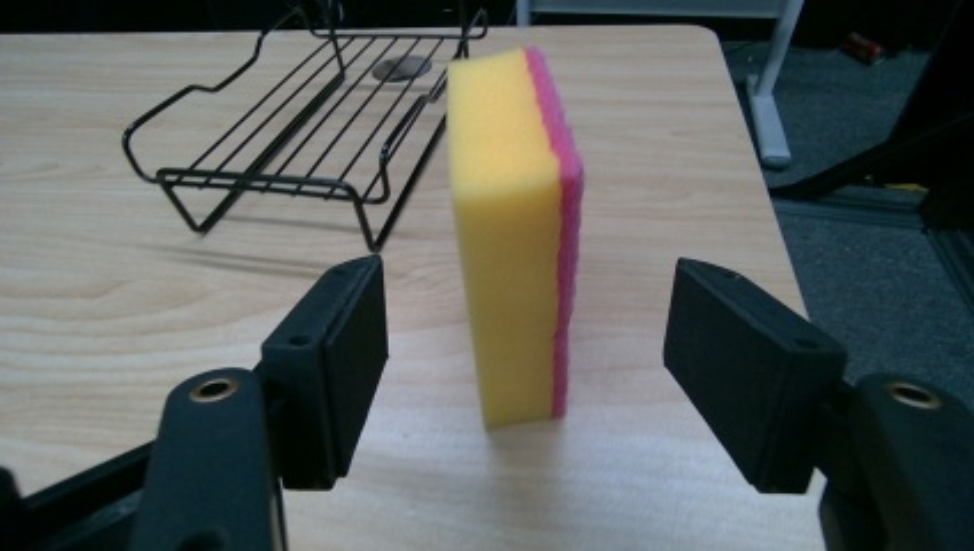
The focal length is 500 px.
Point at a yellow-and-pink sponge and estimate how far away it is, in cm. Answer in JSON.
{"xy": [513, 235], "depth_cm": 11.6}
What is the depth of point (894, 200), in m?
1.15
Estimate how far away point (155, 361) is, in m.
0.22
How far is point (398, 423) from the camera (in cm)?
19.0
